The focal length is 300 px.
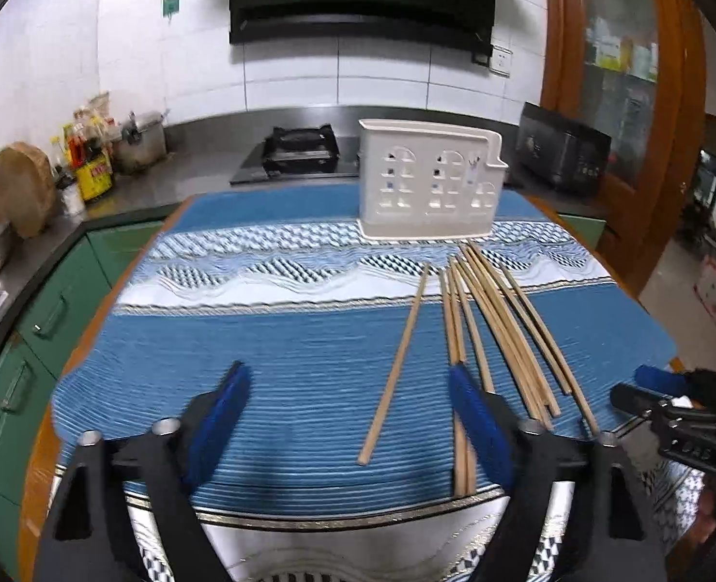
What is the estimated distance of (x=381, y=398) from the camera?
21.0cm

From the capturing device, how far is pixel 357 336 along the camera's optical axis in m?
0.256

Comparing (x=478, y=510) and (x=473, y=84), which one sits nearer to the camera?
(x=478, y=510)

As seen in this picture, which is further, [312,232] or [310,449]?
[312,232]

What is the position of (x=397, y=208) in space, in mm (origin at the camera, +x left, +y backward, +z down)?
(-48, -351, -100)

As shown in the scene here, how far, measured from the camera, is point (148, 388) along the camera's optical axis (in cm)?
19.6

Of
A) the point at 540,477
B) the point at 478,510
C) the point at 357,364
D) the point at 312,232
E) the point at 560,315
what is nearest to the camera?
the point at 540,477

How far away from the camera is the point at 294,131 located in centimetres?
81.2

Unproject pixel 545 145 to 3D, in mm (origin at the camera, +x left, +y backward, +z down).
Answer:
(-562, -680, -429)

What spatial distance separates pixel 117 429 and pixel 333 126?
104.4 centimetres

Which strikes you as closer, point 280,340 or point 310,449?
point 310,449

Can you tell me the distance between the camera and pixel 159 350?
0.227 meters

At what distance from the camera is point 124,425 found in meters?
0.165

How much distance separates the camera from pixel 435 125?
1.116 feet

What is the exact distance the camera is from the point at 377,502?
0.153 meters

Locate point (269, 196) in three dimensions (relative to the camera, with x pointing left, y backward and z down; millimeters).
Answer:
(155, -493, -166)

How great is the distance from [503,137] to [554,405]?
1.168 meters

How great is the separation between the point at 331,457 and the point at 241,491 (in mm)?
65

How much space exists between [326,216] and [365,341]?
0.787 ft

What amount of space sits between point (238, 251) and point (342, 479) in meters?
0.290

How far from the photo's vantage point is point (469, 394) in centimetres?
9.4

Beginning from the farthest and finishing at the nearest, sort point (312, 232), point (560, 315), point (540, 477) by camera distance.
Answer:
point (312, 232), point (560, 315), point (540, 477)

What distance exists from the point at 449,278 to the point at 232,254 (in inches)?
10.16
